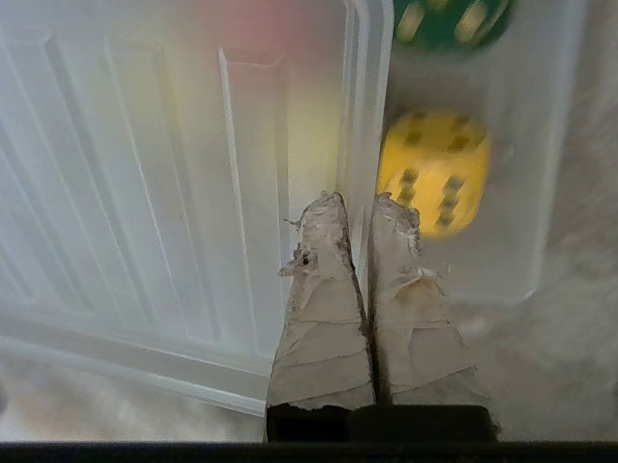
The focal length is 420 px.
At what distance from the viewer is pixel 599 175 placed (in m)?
0.22

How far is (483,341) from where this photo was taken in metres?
0.32

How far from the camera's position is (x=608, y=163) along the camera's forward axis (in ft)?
0.69

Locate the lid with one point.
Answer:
(99, 161)

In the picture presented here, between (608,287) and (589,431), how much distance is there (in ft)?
0.56

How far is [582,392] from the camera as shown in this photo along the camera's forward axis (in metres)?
0.32

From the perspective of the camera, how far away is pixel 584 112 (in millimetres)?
201

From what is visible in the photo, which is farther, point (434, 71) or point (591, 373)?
point (591, 373)

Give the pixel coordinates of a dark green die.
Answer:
[453,19]

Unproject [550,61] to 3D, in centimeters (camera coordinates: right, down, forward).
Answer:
(11.5, -8.1, 19.2)

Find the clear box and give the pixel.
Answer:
[544, 192]

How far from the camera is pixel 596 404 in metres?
0.32

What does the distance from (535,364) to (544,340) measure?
3.1 centimetres

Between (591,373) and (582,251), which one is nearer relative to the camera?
(582,251)

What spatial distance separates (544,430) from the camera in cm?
36.4

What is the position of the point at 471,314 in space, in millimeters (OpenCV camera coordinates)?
(122, 62, 306)

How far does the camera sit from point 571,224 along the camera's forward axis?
0.24 meters

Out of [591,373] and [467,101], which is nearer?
[467,101]

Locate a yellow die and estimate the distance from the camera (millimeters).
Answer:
(434, 170), 202 millimeters

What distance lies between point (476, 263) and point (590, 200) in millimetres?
78

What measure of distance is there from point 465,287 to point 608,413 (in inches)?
6.84
